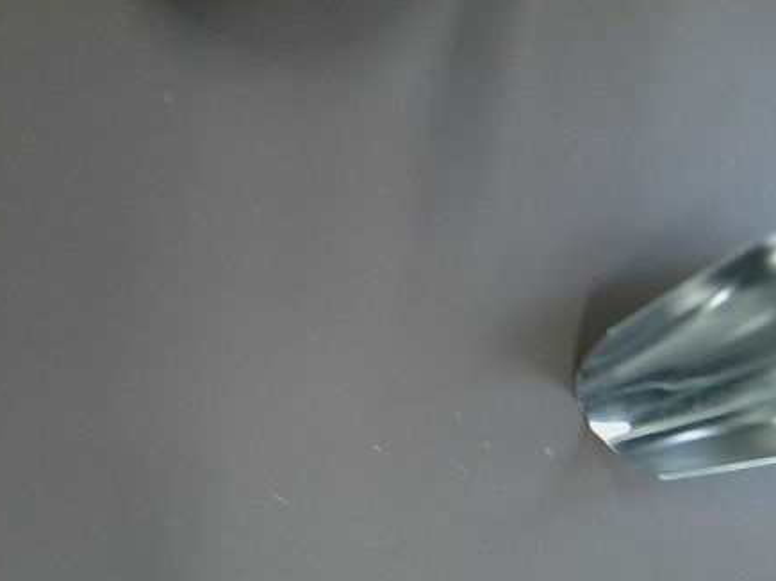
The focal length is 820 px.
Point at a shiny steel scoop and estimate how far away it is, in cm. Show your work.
Location: (734, 373)
Edge pixels: (713, 266), (748, 466)
Size in the image = sqrt((748 - 713)^2 + (466 - 266)^2) = 203 px
Actual size ≈ 8.6 cm
Depth = focal length * actual size / size in the image = 820 * 8.6 / 203 = 34.7 cm
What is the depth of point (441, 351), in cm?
35.0
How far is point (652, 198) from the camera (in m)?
0.350
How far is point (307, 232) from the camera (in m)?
0.342
